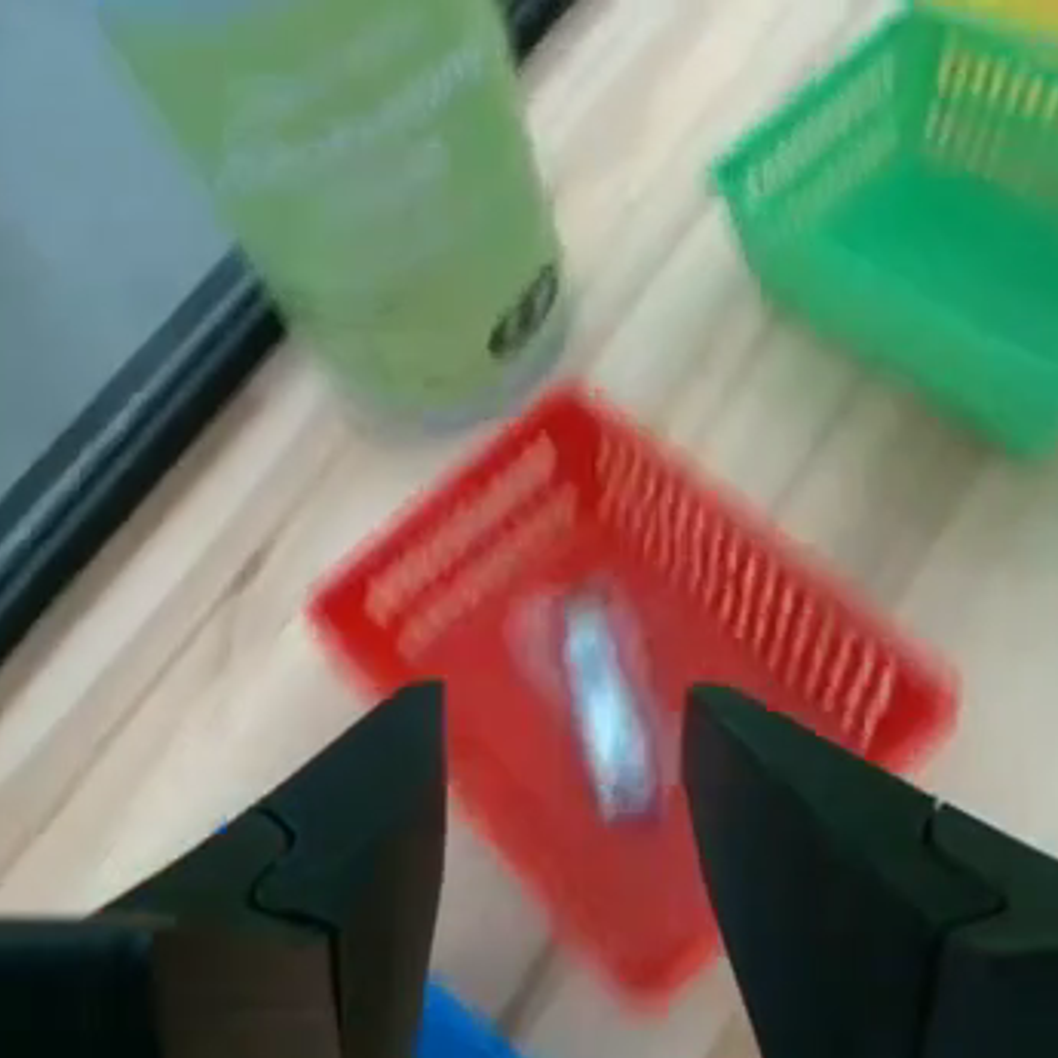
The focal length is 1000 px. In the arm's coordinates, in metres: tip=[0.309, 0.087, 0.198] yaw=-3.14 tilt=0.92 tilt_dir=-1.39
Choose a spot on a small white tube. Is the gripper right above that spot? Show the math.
Small white tube: pixel (596, 694)
Spot straight below the gripper: (670, 967)
Error right in the image ≈ -0.018 m
Error up in the image ≈ 0.088 m
Image right, in the arm's axes = (cos(yaw), sin(yaw)) = (cos(-3.14), sin(-3.14)) = (-1.000, -0.002)
Image up, in the arm's axes = (-sin(yaw), cos(yaw)) = (0.002, -1.000)
Move = error right × image right + error up × image up = -0.018 × (-1.000, -0.002) + 0.088 × (0.002, -1.000) = (0.018, -0.088) m
Target = tip + move = (0.309, 0.087) + (0.018, -0.088) = (0.327, -0.001) m
Length of the move = √(0.018² + (-0.088)²) = 0.090 m
Lined up (within 0.02 m)? 0.090 ≥ 0.02, so no
